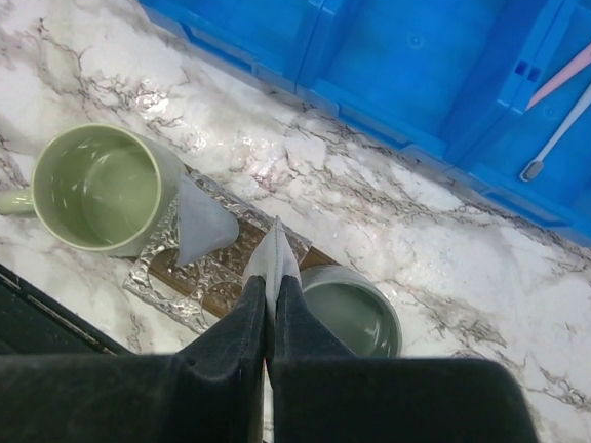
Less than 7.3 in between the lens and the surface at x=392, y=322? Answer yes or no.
No
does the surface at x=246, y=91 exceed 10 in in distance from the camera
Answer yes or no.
Yes
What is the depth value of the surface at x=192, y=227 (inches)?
8.4 in.
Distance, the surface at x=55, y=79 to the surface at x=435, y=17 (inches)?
Just about 15.0 in.
